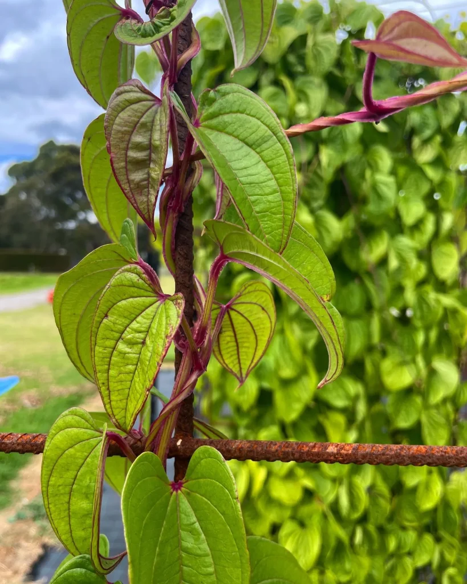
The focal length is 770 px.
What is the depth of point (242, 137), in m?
0.367
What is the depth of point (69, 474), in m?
0.404
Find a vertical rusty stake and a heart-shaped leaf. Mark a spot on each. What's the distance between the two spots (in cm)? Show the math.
Vertical rusty stake: at (185, 240), depth ≈ 43.1 cm
Heart-shaped leaf: at (131, 341), depth ≈ 37.1 cm
Gap in the image plane ≈ 5.7 cm
Depth gap = 43.1 - 37.1 = 6.0 cm
Distance = sqrt(gap in the image plane^2 + depth gap^2) = sqrt(5.7^2 + 6.0^2) = 8.3 cm
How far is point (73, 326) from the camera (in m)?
0.461
